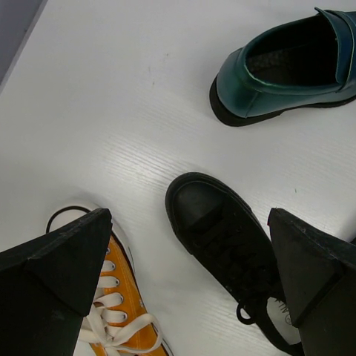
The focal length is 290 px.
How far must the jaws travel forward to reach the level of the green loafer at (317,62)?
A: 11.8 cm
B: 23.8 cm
B
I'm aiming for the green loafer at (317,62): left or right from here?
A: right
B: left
A
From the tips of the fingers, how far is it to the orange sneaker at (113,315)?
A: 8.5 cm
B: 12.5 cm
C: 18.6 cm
C
